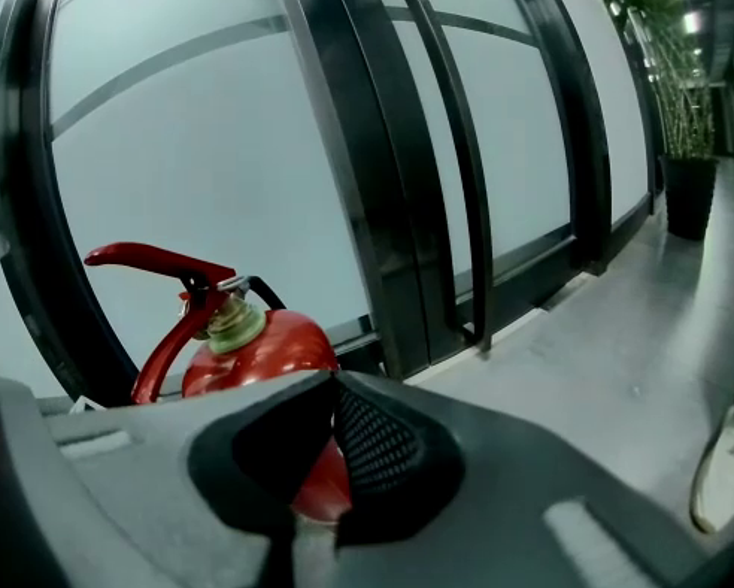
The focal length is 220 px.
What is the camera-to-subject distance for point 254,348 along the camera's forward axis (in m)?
0.149

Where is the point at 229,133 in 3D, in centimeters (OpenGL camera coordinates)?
(-23.6, 27.6, -28.4)

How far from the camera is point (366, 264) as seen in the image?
0.368 metres

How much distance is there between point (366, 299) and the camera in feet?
1.585

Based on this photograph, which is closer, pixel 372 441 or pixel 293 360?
pixel 372 441

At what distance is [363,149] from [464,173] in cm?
19.9

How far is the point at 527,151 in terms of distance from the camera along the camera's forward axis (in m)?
0.503

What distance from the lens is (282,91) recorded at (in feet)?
0.934

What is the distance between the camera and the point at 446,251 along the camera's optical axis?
0.495 metres

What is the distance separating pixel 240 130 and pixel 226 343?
37.2 cm

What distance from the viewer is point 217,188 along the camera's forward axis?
0.314 meters

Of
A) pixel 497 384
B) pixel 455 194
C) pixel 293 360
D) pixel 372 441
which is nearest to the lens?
pixel 372 441

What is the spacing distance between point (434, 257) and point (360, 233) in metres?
0.221

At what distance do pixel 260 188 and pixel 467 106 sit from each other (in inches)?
16.08

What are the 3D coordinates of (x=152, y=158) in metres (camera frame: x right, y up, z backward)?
(-0.383, 0.234, -0.250)

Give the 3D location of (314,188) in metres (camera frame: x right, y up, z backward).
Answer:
(-0.094, 0.190, -0.369)

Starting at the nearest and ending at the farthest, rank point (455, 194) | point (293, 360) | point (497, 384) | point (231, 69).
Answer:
point (293, 360), point (231, 69), point (455, 194), point (497, 384)

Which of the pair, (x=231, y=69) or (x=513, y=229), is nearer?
(x=231, y=69)

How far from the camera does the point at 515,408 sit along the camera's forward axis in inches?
18.38

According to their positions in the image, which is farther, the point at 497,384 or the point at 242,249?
the point at 497,384

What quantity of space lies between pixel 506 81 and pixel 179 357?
1091mm

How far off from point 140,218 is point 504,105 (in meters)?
0.891

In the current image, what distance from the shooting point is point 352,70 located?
0.298m
